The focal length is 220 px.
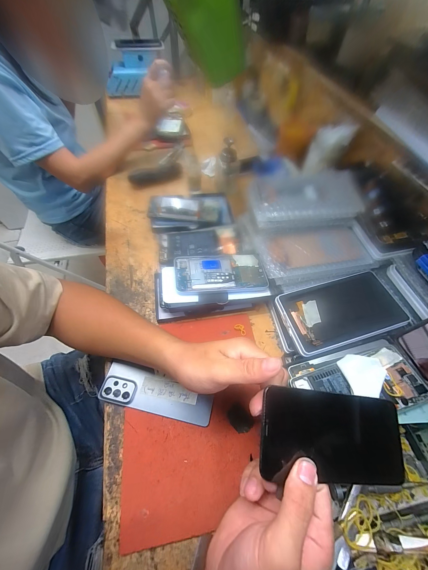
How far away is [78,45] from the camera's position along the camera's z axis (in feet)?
1.979

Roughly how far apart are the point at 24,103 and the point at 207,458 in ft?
2.350

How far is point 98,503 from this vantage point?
361 mm

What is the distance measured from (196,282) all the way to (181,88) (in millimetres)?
791

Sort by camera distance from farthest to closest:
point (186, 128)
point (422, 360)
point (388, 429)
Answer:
point (186, 128), point (422, 360), point (388, 429)

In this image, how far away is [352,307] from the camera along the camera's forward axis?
34.3cm

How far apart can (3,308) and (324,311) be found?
1.359 ft

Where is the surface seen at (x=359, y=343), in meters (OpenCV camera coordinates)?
(0.210, 0.085, 0.320)

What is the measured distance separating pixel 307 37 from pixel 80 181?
2.172ft

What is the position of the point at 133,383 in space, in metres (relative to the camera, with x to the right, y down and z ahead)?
(-0.114, 0.140, 0.314)

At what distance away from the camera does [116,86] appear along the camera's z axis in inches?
30.22

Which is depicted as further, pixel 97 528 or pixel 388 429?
pixel 97 528

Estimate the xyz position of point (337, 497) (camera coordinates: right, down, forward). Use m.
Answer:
(0.143, 0.246, 0.256)

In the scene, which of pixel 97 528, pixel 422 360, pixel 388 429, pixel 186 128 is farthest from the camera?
pixel 186 128

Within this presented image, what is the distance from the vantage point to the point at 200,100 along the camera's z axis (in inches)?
30.76

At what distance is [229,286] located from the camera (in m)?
0.369

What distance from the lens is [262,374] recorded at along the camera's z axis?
0.660 ft

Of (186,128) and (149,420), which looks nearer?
(149,420)

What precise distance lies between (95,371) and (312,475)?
0.383 m

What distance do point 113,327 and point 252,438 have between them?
0.234m

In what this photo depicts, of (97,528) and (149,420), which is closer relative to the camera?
(149,420)

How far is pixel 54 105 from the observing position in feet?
1.775

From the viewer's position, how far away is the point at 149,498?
0.254m
